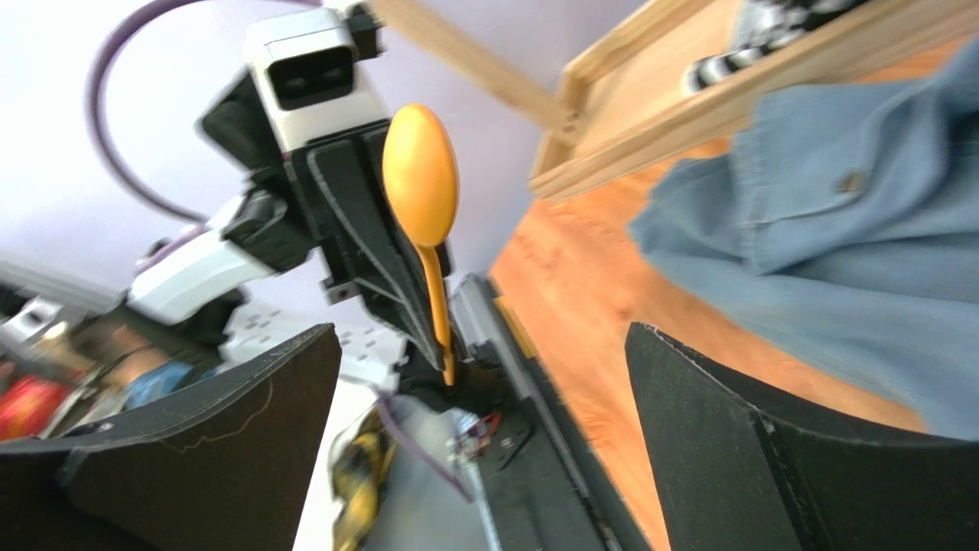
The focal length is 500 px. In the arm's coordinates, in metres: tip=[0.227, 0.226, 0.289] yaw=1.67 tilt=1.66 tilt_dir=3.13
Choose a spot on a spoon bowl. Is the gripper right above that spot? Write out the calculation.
Spoon bowl: at (420, 161)
Going straight down, the gripper lands at: (896, 533)
Gap right in the picture ≈ 0.023 m (measured parallel to the ground, though from here the point appears left of the landing spot)
Gap up in the picture ≈ 0.028 m
Picture right, in the arm's axes = (cos(yaw), sin(yaw)) = (cos(1.67), sin(1.67)) = (-0.099, 0.995)
Picture up, in the arm's axes = (-sin(yaw), cos(yaw)) = (-0.995, -0.099)
Move = gap right × picture right + gap up × picture up = 0.023 × (-0.099, 0.995) + 0.028 × (-0.995, -0.099) = (-0.030, 0.020) m
Target = tip + move = (0.227, 0.226) + (-0.030, 0.020) = (0.197, 0.246) m
Length of the move = √((-0.030)² + 0.020²) = 0.036 m
Lined up (within 0.02 m)? 0.036 ≥ 0.02, so no
